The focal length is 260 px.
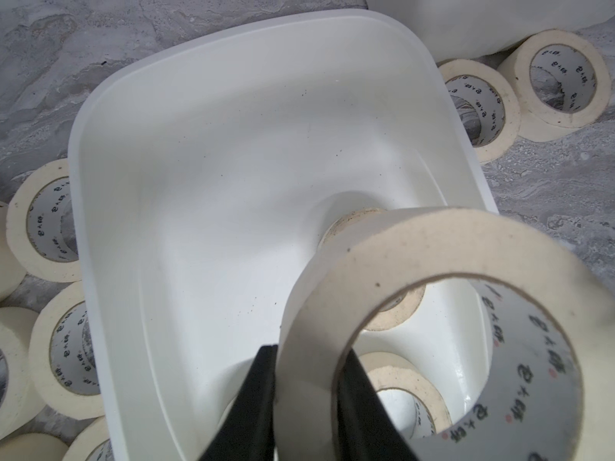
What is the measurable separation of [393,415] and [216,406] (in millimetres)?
185

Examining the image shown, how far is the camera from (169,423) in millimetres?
235

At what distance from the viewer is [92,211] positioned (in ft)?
0.680

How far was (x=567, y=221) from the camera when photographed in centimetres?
30.6

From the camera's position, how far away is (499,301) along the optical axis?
0.087 meters

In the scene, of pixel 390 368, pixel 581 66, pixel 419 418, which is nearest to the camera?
pixel 390 368

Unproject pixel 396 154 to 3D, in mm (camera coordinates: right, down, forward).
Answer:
(105, -86, 305)

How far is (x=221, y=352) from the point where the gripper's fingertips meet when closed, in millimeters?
217

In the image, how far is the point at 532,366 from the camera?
8.4cm

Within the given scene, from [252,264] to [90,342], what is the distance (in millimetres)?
185

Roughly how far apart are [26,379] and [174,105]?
275 millimetres

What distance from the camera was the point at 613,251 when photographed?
306 millimetres

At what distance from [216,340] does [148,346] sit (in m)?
0.065

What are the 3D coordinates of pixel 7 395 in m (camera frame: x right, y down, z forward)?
(-0.269, 0.139, 0.239)

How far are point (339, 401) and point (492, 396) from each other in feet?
0.213

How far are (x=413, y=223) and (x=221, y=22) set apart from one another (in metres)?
0.372

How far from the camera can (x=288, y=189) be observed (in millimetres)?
297

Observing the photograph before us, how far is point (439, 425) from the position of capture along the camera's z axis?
0.250 metres

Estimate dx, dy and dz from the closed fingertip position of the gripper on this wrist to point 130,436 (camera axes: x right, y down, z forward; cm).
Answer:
(-13.0, 9.5, 9.8)

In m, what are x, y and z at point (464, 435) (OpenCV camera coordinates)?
(0.058, 0.070, 0.099)

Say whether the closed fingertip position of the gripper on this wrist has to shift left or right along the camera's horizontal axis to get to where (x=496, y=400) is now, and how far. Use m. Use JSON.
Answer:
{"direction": "right", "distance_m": 0.069}

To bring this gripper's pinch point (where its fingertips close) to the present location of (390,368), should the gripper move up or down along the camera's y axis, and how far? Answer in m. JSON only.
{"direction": "down", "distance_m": 0.076}

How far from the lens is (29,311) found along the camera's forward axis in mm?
271

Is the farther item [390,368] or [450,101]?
[390,368]

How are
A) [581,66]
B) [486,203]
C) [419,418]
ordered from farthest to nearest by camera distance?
1. [581,66]
2. [419,418]
3. [486,203]

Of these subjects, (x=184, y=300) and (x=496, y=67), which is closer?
(x=184, y=300)

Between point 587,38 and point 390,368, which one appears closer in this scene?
point 390,368
